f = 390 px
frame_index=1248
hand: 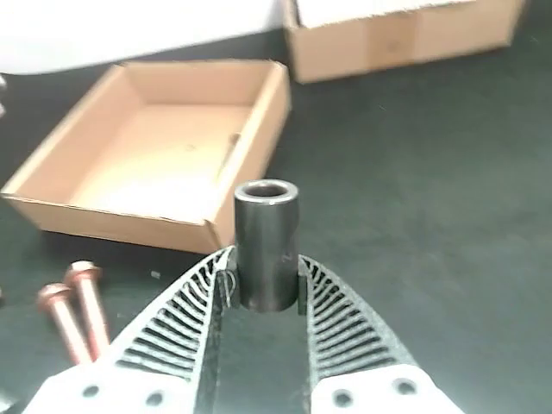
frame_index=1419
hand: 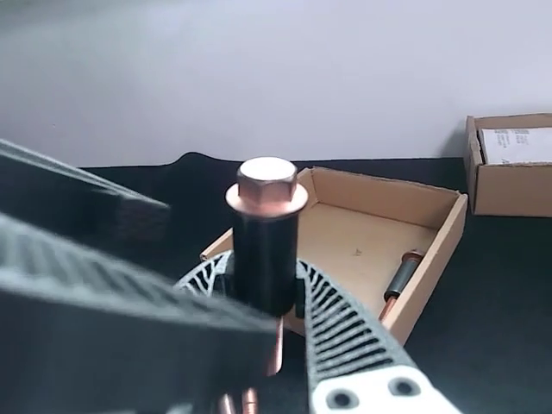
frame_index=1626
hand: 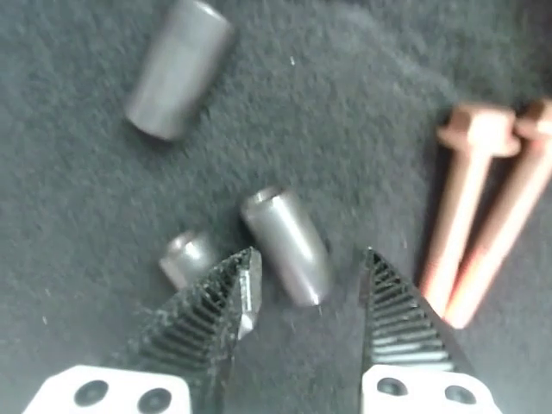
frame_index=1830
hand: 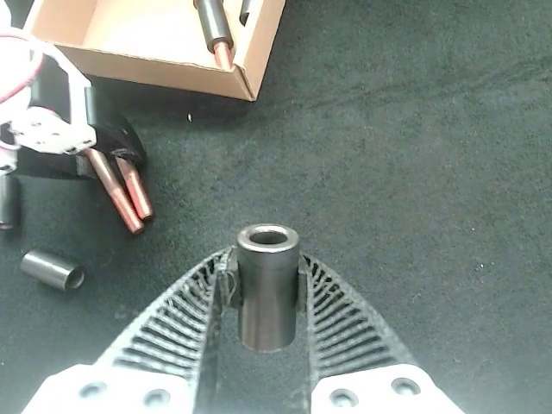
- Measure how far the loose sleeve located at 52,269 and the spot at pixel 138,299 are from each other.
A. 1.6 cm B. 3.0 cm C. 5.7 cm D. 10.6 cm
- C
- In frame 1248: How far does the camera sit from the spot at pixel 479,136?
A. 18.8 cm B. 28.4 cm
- B
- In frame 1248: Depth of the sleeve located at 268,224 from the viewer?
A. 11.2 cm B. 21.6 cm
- A
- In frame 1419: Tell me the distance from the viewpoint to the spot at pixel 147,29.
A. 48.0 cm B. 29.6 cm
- A
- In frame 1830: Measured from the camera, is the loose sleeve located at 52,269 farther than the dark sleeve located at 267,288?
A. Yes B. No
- A
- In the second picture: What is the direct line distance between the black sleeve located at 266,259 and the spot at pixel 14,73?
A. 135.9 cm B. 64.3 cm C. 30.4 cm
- B
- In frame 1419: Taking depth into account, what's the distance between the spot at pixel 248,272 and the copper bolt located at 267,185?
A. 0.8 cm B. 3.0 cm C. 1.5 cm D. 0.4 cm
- B
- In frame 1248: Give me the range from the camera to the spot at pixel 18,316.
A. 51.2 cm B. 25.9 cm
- B
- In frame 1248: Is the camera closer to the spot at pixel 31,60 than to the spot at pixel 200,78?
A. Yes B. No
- B
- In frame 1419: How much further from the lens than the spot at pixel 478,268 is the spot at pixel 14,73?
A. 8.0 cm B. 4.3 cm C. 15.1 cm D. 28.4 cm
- D
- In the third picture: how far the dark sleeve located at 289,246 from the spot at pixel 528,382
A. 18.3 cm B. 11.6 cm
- B
